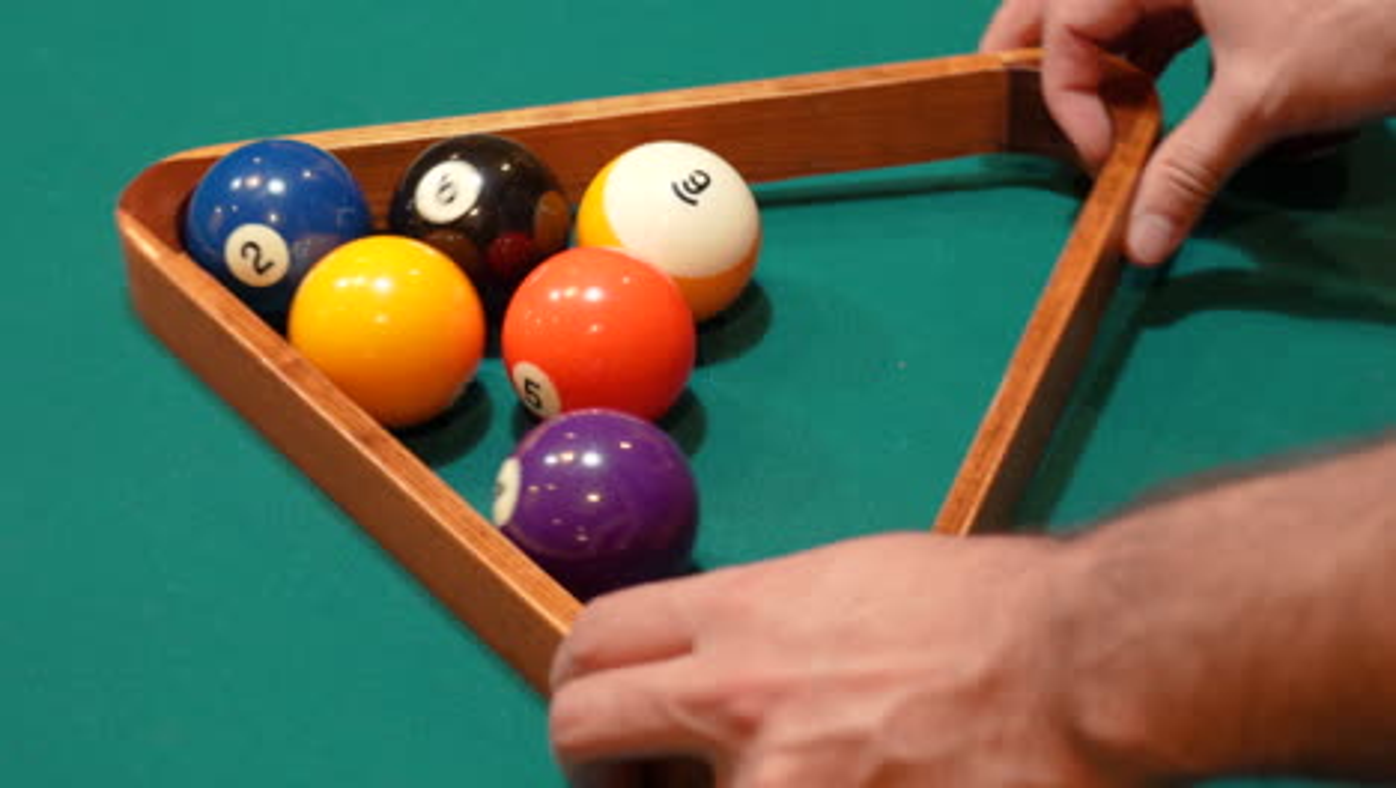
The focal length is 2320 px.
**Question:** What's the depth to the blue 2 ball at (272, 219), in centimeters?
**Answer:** About 72.2 cm.

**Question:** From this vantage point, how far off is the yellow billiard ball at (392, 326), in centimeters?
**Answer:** About 68.9 cm.

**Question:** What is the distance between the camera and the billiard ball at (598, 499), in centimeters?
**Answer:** About 63.5 cm.

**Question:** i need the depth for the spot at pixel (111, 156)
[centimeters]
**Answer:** About 81.9 cm.

